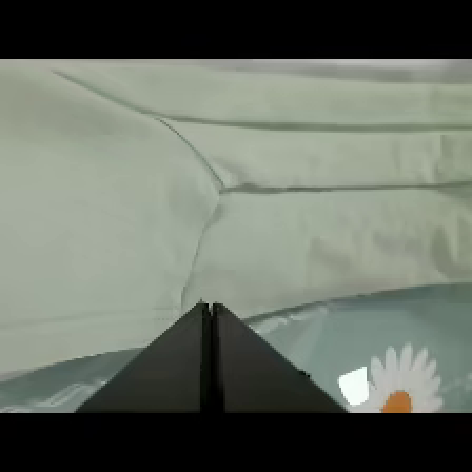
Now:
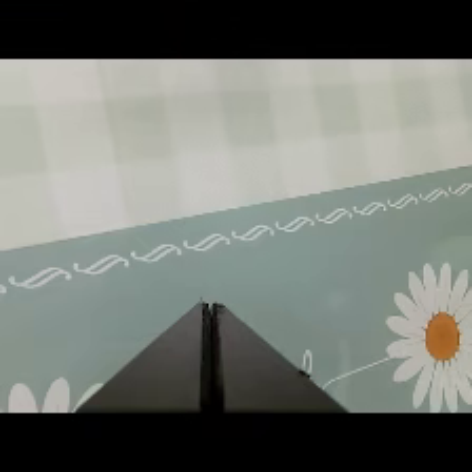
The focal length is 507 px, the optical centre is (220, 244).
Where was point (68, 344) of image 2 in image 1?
out of view
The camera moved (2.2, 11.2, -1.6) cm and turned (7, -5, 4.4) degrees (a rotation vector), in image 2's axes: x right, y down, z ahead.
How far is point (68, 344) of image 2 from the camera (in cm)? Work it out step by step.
Match in image 1: out of view, so can't triangulate
Estimated depth ≈ 28.2 cm
